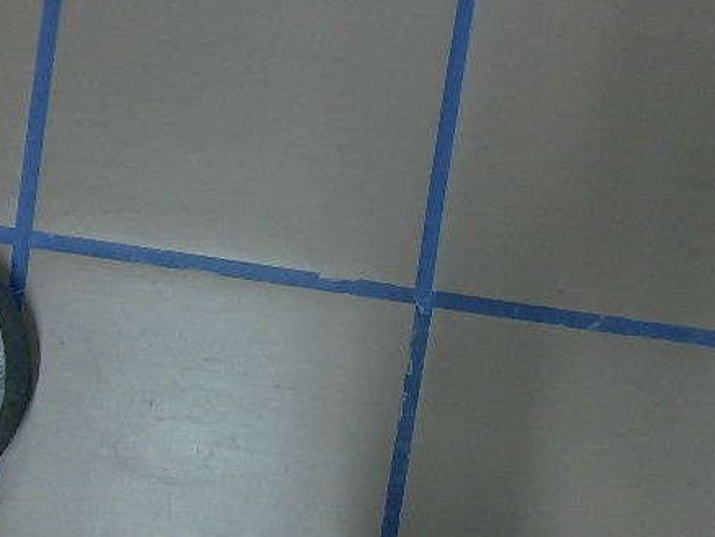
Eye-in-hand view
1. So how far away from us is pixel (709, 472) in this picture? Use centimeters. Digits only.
44.8
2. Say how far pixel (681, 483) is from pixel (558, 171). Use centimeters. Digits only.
20.0
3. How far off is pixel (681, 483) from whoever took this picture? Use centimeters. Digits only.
44.7
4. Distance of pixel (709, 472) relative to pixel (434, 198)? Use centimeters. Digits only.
23.1
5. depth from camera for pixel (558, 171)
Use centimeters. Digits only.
45.3
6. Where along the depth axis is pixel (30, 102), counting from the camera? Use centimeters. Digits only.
45.2
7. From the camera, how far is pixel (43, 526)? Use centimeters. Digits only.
44.3
